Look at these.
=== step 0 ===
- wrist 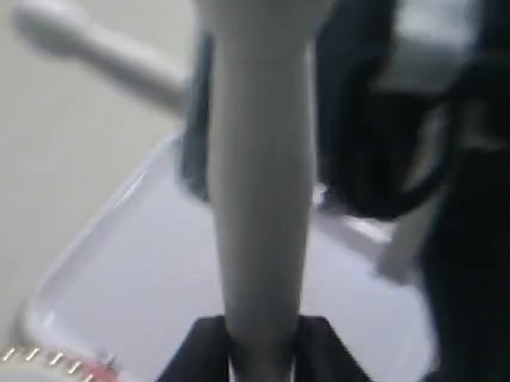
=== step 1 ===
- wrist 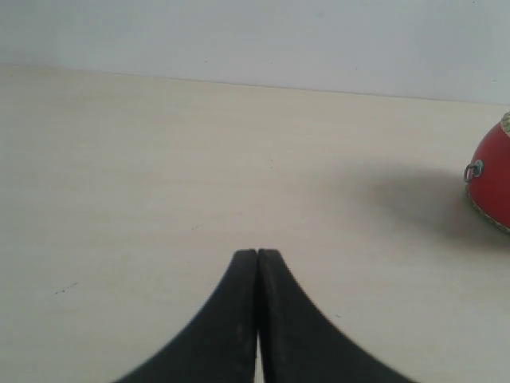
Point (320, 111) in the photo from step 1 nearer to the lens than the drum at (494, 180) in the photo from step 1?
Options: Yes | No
No

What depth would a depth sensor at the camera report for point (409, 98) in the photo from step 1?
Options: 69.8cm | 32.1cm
69.8cm

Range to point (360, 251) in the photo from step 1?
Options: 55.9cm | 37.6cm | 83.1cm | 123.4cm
37.6cm

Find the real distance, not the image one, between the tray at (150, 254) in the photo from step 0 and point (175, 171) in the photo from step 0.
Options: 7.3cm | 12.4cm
7.3cm

